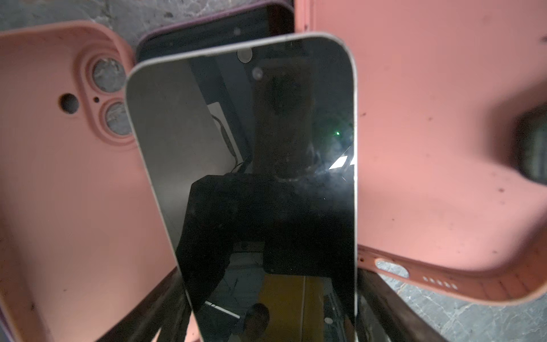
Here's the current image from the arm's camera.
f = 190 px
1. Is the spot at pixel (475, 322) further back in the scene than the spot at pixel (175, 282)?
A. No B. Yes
B.
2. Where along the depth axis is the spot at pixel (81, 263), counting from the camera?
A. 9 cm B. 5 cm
A.
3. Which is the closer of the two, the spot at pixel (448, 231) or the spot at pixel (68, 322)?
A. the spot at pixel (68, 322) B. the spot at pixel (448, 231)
B.
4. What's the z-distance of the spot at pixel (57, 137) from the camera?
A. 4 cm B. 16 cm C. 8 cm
C.
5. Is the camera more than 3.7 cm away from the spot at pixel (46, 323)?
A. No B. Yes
B.
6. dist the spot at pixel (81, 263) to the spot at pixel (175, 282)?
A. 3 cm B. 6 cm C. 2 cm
B.
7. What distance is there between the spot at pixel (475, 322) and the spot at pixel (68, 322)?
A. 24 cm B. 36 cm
A.
